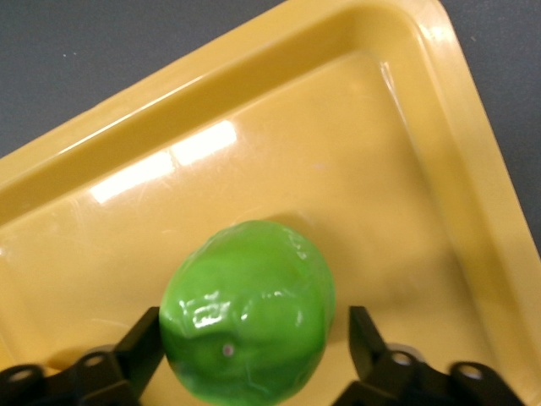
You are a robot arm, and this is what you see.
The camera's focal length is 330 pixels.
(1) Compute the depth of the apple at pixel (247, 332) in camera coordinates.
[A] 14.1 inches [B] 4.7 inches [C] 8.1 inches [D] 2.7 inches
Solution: [B]
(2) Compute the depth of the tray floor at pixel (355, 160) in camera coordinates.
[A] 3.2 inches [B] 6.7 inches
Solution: [B]
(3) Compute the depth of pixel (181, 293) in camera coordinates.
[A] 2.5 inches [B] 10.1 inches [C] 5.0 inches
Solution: [C]
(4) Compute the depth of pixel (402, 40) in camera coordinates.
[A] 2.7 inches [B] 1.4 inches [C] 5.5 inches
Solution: [C]
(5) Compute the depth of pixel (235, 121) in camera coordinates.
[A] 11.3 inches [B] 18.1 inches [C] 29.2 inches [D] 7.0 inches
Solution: [D]
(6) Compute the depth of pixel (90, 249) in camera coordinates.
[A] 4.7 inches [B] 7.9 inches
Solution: [B]
